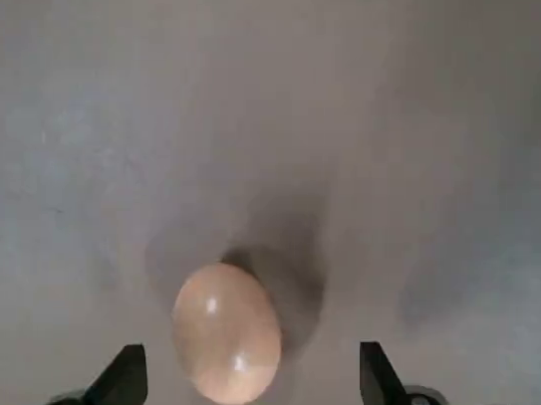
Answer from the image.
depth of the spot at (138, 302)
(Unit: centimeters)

~18.2 cm

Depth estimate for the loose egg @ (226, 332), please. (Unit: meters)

~0.144 m

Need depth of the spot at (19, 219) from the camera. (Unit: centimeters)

~18.0 cm

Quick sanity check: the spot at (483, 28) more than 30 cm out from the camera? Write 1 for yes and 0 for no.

0

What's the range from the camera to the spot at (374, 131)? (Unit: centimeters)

~15.4 cm

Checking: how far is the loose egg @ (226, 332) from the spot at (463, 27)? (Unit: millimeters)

~144 mm

